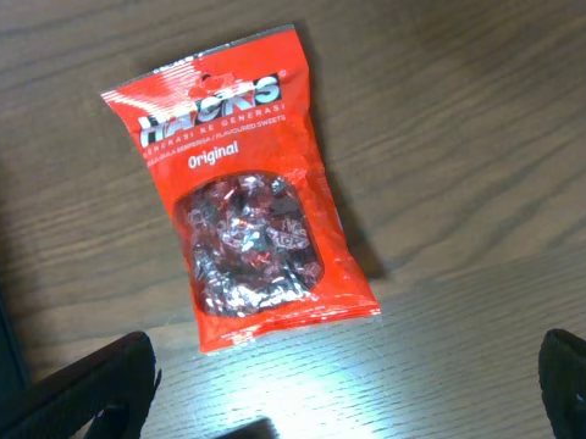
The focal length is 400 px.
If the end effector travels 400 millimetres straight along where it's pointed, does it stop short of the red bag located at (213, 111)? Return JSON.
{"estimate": false}

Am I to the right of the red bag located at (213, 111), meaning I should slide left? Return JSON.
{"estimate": true}

